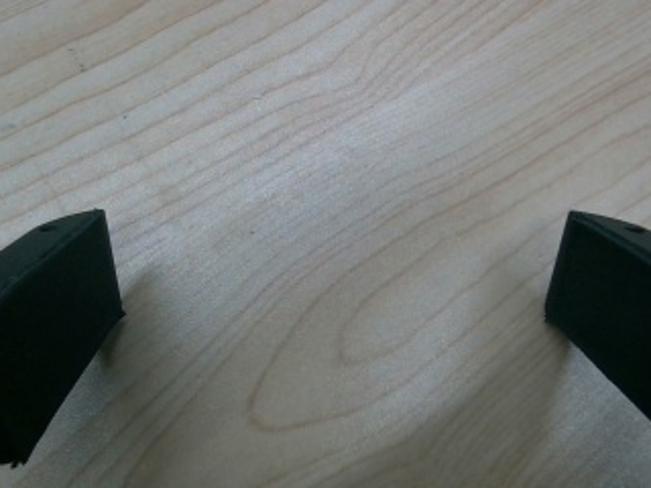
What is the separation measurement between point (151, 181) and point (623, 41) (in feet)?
0.514

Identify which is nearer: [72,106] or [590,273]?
[590,273]

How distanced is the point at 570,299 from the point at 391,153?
6.1 centimetres

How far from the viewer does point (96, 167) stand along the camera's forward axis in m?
0.117

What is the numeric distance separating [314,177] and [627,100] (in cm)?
10.3

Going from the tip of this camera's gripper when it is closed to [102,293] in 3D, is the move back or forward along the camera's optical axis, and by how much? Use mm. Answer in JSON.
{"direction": "back", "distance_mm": 32}

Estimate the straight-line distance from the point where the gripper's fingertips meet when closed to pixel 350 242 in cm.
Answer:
0.8

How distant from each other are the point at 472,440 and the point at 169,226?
0.305ft

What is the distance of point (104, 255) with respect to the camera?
8.0 cm

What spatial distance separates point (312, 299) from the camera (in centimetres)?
11.4

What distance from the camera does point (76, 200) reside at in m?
0.114

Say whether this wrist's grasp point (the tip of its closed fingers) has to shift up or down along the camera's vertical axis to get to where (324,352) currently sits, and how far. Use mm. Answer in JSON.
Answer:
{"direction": "down", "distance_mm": 25}

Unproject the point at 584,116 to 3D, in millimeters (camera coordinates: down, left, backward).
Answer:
(-39, -80, -139)

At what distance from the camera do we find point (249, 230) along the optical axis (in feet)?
0.385

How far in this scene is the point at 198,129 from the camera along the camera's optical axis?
124mm

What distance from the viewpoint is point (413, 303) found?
0.116m

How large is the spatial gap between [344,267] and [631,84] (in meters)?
0.112

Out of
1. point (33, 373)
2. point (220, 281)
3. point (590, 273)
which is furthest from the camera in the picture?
point (220, 281)

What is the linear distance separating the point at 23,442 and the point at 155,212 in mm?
68

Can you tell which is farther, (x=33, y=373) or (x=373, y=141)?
(x=373, y=141)

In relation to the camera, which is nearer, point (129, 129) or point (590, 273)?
point (590, 273)

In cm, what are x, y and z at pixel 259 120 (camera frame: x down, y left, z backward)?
(-3.6, 1.9, -12.7)

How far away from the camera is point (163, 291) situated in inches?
4.35

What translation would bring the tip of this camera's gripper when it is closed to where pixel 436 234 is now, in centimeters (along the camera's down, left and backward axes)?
(-0.5, -2.5, -1.0)

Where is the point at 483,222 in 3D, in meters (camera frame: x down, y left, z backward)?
(-0.006, -0.044, -0.125)

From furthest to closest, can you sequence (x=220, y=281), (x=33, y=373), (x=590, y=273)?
(x=220, y=281), (x=590, y=273), (x=33, y=373)

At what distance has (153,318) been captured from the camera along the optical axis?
0.355 ft
